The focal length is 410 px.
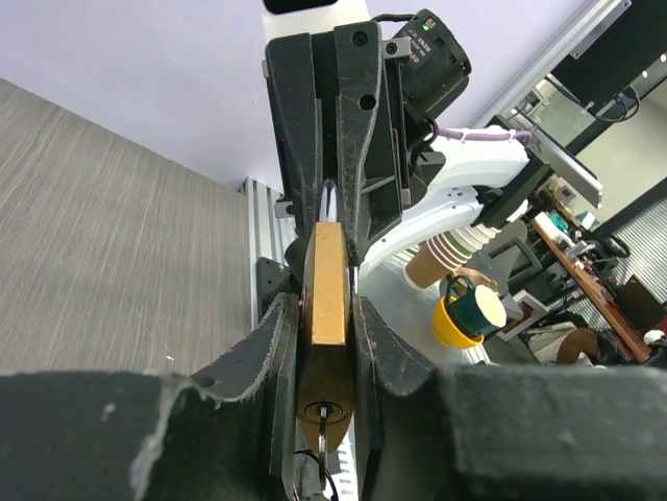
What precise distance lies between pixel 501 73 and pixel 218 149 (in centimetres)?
51.6

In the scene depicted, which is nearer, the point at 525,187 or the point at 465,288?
the point at 525,187

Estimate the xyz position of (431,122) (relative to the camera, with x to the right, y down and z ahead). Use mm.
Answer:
(76, -102, 319)

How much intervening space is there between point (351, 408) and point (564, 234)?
314.5cm

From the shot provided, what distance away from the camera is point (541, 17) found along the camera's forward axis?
65.2 cm

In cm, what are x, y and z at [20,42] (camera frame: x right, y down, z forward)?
(-42.2, -28.2, 54.5)

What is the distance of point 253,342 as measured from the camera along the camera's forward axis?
9.6cm

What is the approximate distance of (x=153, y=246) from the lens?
0.503 metres

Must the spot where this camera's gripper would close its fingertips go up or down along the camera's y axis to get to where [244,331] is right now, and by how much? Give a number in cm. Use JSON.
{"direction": "down", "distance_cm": 7.9}

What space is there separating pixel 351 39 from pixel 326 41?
0.017 meters

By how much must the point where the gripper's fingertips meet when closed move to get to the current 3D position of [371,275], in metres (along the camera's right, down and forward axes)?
(0.076, 0.026, 0.659)

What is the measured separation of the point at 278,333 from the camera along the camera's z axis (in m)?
0.102

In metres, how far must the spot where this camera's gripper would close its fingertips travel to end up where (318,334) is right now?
0.045

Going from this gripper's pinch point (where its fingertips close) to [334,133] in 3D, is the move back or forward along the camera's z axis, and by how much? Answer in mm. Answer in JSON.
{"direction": "forward", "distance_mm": 56}

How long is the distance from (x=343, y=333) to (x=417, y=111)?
0.740 feet

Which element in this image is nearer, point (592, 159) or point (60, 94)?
point (60, 94)

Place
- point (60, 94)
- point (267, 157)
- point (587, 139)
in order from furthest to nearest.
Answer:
1. point (587, 139)
2. point (267, 157)
3. point (60, 94)

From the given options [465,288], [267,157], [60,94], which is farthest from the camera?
[465,288]

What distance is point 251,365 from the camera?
82 mm

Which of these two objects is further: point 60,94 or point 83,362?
point 60,94

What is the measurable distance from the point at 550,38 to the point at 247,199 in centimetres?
58.4

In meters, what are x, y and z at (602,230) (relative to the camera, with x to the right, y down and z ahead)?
(2.260, -0.189, 3.411)

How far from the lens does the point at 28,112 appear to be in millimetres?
520

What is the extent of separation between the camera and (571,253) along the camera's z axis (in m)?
2.738

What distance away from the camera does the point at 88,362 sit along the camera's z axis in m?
0.362

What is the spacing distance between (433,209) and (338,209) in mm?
356

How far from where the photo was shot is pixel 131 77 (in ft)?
1.966
